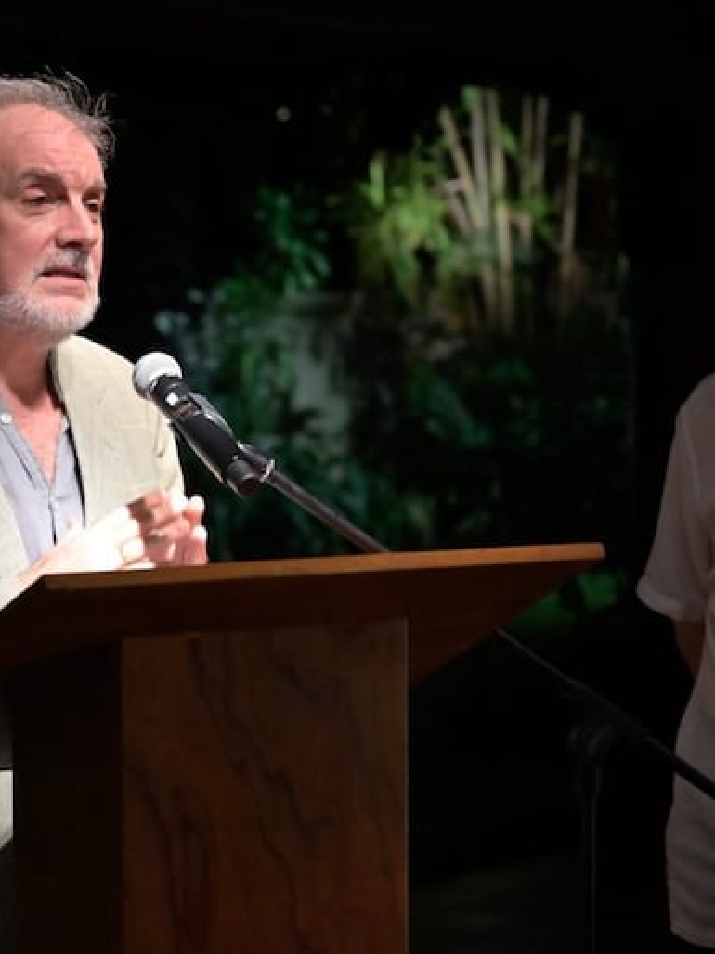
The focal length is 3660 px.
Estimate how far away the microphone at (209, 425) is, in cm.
394.1
